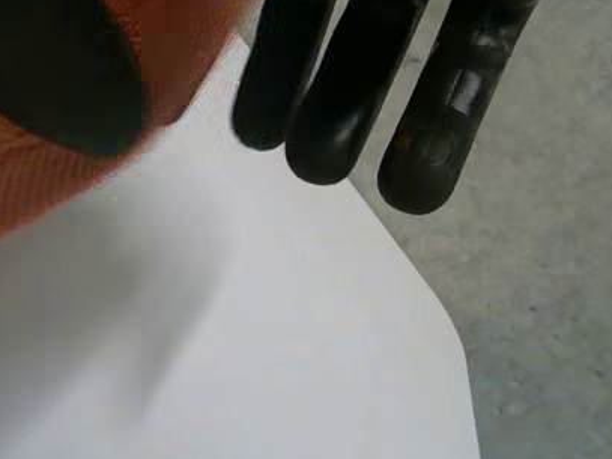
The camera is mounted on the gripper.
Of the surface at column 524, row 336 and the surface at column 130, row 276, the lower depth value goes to the surface at column 130, row 276.
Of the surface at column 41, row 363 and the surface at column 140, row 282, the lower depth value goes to the surface at column 41, row 363.
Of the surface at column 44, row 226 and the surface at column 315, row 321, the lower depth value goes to the surface at column 44, row 226.
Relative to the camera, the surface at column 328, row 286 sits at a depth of 36.1 centimetres.
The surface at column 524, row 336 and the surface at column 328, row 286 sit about 31.4 centimetres from each other.
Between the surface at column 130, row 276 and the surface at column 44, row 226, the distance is 3.5 centimetres.
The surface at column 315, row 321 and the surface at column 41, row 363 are 18.1 centimetres apart.
